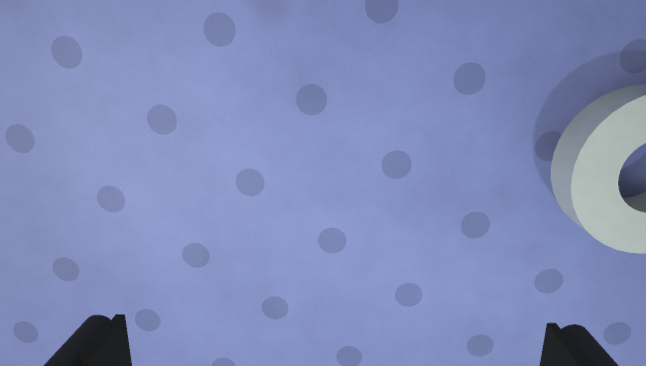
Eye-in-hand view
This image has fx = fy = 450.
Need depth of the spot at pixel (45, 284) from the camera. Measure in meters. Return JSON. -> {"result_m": 0.230}
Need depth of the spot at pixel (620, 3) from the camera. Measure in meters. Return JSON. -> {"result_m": 0.177}
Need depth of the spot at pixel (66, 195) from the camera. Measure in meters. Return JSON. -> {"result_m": 0.214}
